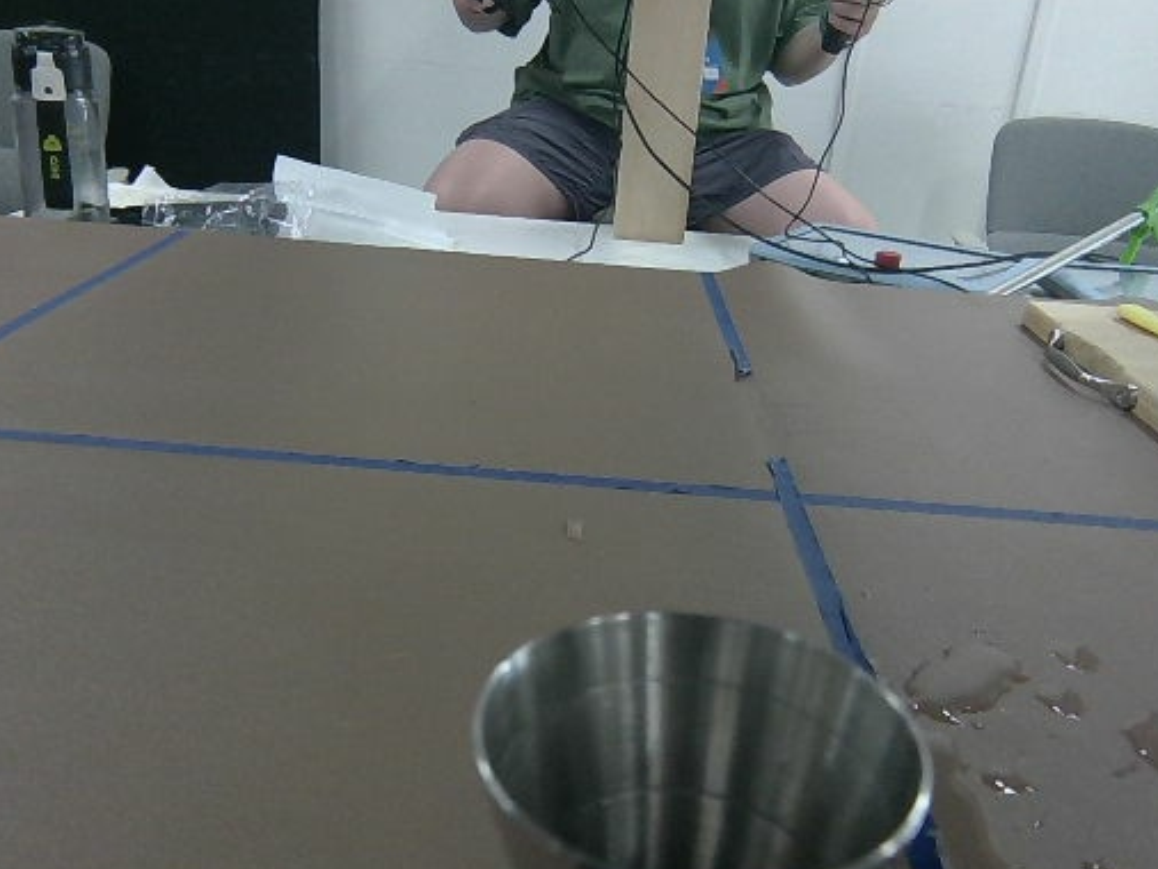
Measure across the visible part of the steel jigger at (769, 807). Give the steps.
True size ≈ 7.3 cm
Opposite edges: (497, 807), (928, 807)
Size in pixels = 928 - 497 = 431 px
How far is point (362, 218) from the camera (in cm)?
119.5
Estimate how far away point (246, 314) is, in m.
0.630
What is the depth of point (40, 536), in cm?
37.8
